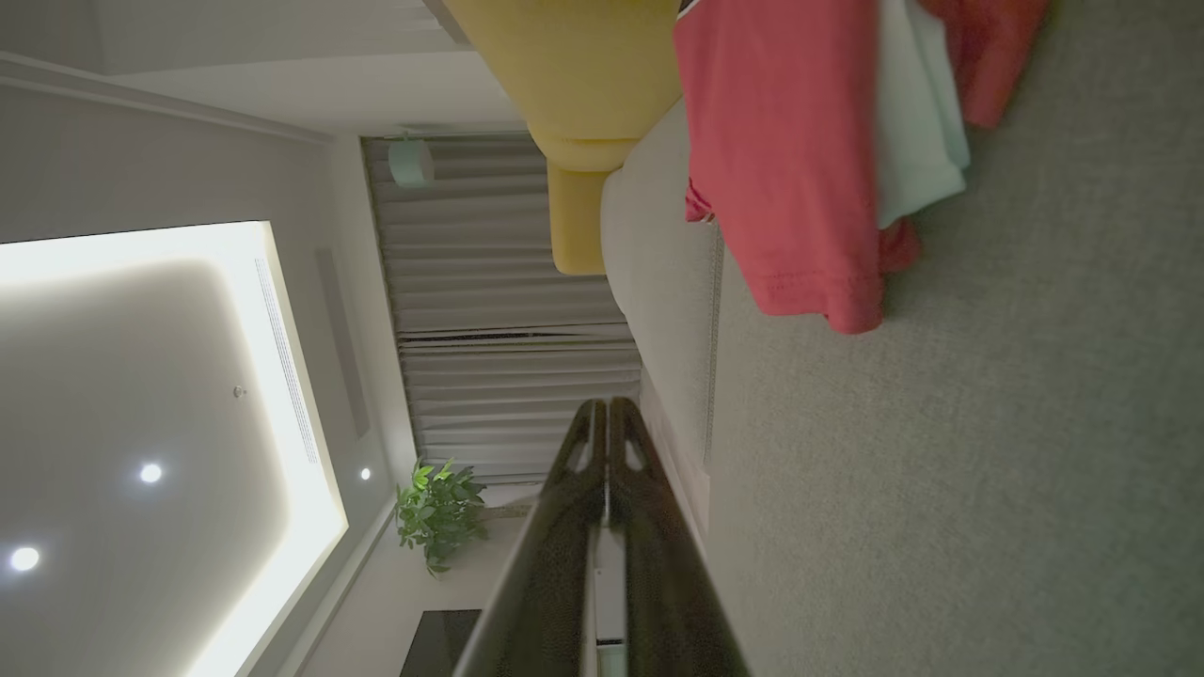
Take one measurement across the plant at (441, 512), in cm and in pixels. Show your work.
True size: about 64.2 cm
Opposite edges: (412, 476), (465, 542)
Apparent size = sqrt((465 - 412)^2 + (542 - 476)^2) = 85 px
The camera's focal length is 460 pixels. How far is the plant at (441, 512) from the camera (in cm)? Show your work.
Distance = focal length * true size / apparent size = 460 * 64.2 / 85 = 347.4 cm
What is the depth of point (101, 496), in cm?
179.0
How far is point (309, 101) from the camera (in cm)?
214.2
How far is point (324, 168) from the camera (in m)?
3.266
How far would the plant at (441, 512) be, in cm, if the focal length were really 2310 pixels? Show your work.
Distance = focal length * true size / apparent size = 2310 * 64.2 / 85 = 1744.7 cm
